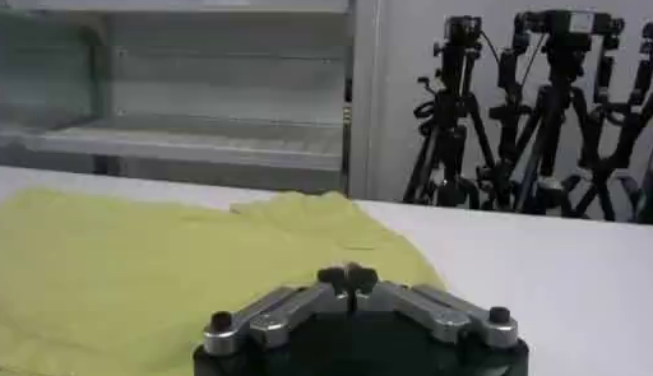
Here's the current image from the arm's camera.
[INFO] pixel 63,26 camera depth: 1.29 m
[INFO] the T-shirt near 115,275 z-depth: 0.36 m
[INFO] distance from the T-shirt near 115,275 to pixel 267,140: 0.84 m
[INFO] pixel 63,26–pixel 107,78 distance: 0.21 m
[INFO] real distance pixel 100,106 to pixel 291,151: 0.84 m
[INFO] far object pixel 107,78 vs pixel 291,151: pixel 107,78
